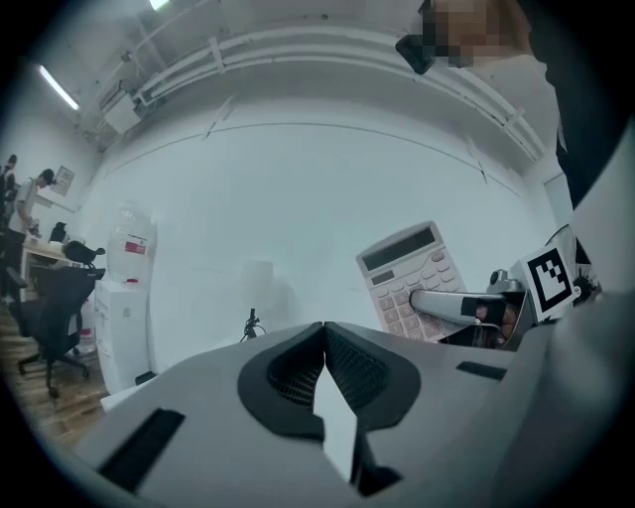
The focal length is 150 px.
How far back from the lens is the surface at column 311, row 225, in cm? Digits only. 74
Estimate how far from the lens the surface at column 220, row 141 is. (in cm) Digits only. 90
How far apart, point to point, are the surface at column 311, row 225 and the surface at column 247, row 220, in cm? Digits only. 34
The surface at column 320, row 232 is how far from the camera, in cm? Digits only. 73
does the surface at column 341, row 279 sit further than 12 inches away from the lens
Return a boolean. True
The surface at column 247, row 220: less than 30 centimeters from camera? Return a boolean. False
